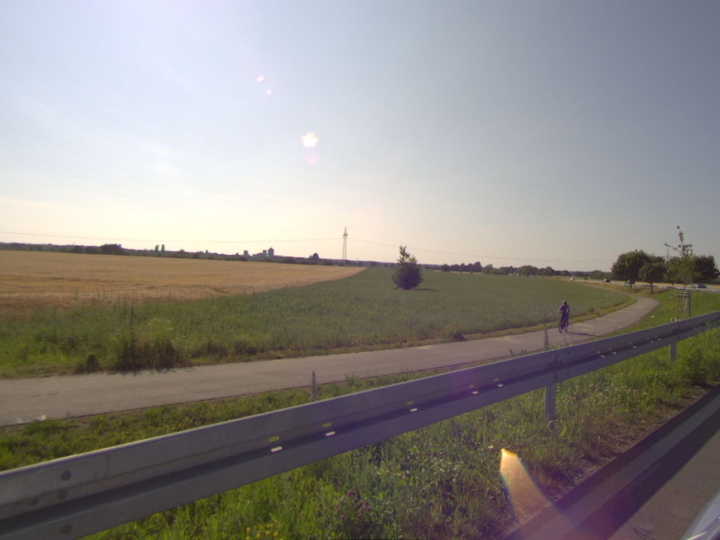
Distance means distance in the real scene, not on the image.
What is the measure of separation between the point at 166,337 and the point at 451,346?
988cm

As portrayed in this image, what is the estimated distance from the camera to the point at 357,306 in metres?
28.4

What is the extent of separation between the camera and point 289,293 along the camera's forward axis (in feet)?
129

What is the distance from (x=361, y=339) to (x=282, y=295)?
20.1 meters

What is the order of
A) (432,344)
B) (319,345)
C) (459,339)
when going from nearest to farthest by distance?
1. (319,345)
2. (432,344)
3. (459,339)

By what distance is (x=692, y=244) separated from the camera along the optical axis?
28.2m

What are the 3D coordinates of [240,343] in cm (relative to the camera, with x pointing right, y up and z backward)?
(-343, -202, -1300)

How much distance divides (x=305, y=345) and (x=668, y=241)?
27.1 meters

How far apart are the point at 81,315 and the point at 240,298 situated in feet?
49.4

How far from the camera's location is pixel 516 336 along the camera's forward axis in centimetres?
2086

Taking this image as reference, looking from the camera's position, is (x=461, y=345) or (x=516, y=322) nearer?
(x=461, y=345)

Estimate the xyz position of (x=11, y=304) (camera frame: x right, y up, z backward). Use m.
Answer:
(-11.56, -1.11, -15.35)

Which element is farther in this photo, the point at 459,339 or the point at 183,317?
the point at 459,339

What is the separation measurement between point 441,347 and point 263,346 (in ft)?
21.6

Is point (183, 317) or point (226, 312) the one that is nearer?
point (183, 317)

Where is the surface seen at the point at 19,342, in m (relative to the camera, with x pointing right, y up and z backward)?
(-8.56, -1.76, -11.65)

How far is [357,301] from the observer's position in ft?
115

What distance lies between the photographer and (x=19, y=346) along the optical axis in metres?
10.6

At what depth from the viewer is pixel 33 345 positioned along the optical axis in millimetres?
10722

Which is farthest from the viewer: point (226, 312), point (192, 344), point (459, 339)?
point (226, 312)

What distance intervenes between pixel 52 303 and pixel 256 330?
25.4ft

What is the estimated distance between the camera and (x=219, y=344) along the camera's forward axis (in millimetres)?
12613

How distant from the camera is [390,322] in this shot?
21190 mm
